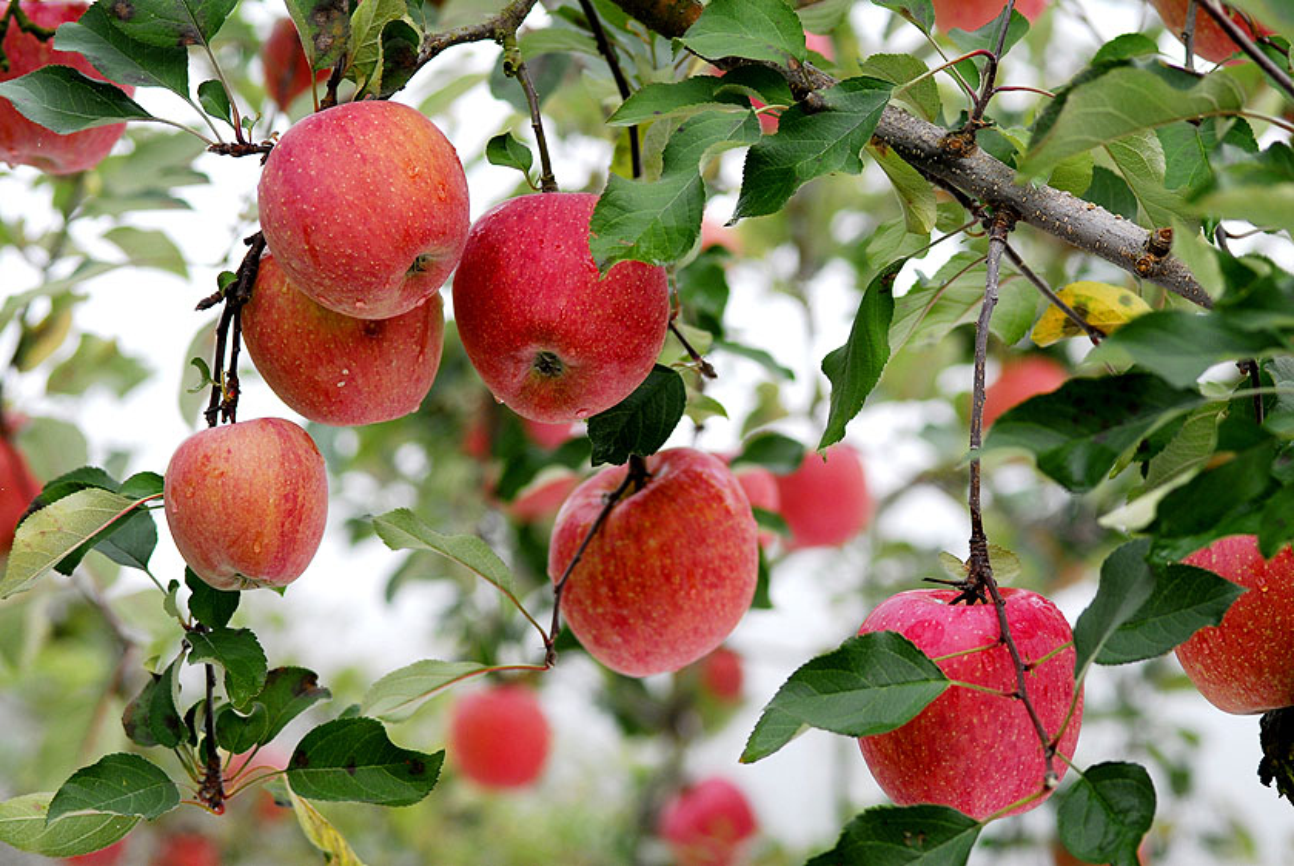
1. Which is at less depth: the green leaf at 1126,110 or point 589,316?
green leaf at 1126,110
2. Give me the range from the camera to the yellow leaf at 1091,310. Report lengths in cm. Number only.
71.5
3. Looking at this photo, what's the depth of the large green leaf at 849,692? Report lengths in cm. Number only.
61.3
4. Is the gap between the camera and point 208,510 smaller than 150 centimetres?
yes
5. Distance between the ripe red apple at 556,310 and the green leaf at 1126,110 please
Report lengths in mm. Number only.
233
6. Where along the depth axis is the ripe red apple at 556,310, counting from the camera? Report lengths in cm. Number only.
68.9
